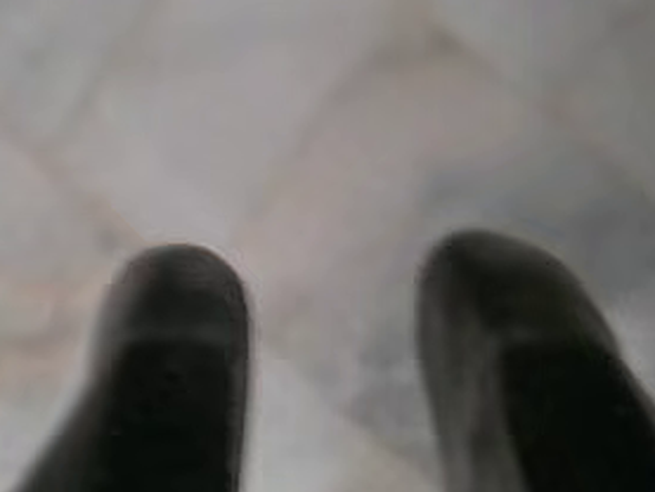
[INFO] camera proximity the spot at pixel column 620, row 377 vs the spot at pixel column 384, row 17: the spot at pixel column 620, row 377
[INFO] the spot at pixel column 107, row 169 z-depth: 66.2 cm
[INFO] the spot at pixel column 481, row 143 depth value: 66.2 cm
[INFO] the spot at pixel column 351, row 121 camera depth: 66.2 cm
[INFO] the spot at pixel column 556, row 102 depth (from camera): 66.7 cm
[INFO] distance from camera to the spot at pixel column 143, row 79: 67.4 cm
